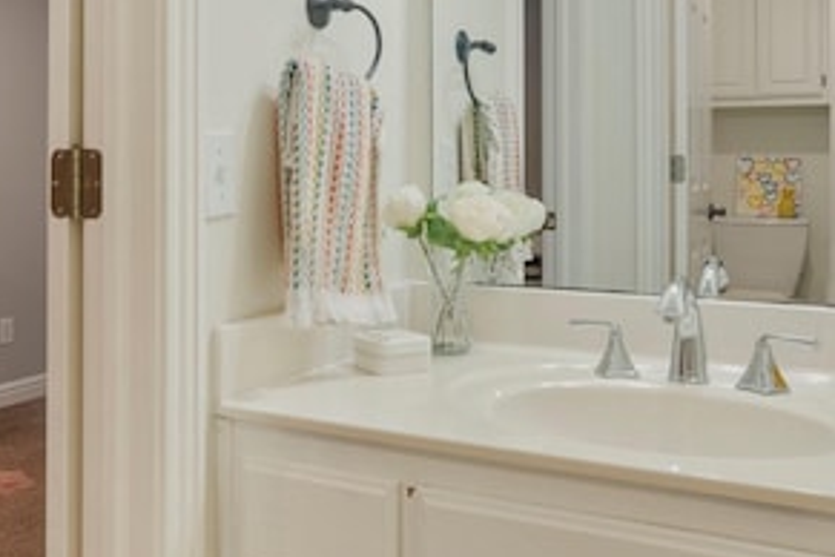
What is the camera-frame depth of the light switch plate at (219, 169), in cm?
137.4
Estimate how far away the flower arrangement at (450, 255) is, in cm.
162.5
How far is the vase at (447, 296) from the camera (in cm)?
171.4
